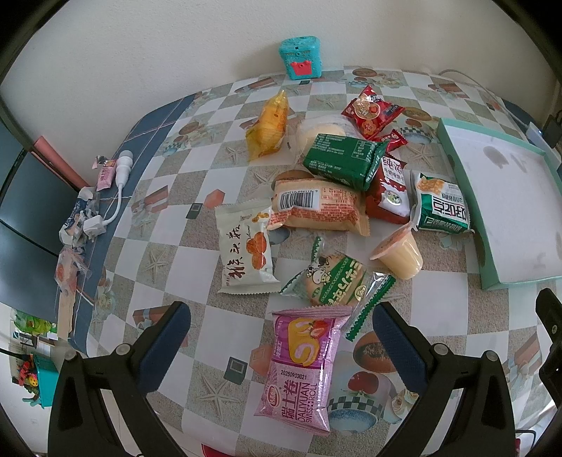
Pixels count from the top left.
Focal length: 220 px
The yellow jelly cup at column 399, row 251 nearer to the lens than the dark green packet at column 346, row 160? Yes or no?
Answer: Yes.
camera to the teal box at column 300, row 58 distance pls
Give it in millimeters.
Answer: About 309 mm.
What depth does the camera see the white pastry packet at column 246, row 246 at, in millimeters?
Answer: About 189 mm.
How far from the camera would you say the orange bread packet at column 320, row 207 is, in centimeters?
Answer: About 18.8 cm.
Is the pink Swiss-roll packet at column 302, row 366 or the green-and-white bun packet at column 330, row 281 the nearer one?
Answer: The pink Swiss-roll packet.
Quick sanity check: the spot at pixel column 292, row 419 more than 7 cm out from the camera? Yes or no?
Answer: Yes.
